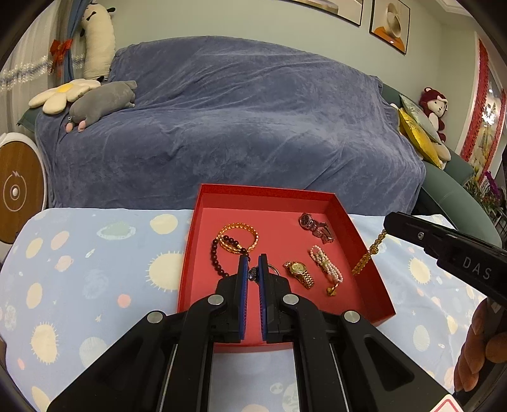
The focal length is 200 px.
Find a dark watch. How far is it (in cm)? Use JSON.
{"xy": [315, 227], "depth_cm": 32.5}
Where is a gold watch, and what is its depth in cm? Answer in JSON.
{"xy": [300, 273], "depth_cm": 24.5}
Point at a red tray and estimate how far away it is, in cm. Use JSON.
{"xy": [346, 229], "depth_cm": 29.9}
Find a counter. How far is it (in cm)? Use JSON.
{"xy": [94, 278], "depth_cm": 19.3}
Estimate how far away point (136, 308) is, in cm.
18.4
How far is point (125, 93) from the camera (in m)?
0.77
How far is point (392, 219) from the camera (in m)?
0.13
